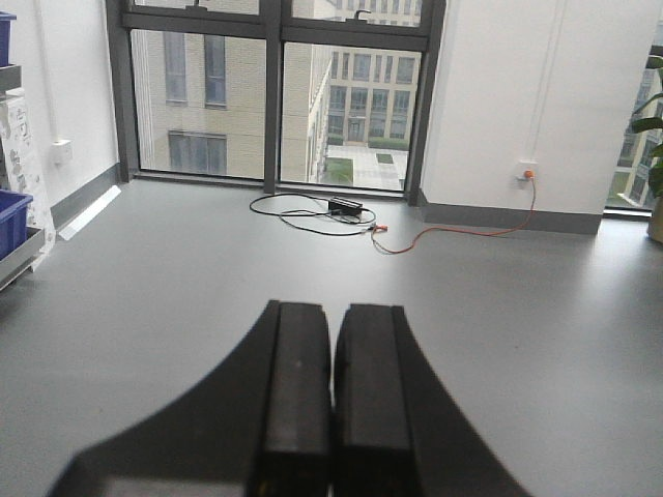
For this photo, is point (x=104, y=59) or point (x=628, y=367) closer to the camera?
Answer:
point (x=628, y=367)
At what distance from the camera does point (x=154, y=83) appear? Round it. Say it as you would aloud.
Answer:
two hundred seventy-nine centimetres
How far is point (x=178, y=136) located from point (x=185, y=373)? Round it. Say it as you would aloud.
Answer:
one hundred seventy-six centimetres
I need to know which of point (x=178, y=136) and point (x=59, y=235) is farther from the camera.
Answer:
point (x=178, y=136)
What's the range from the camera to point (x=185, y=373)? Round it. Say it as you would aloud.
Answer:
one hundred forty-three centimetres
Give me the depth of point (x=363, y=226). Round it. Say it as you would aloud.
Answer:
two hundred fifty-three centimetres
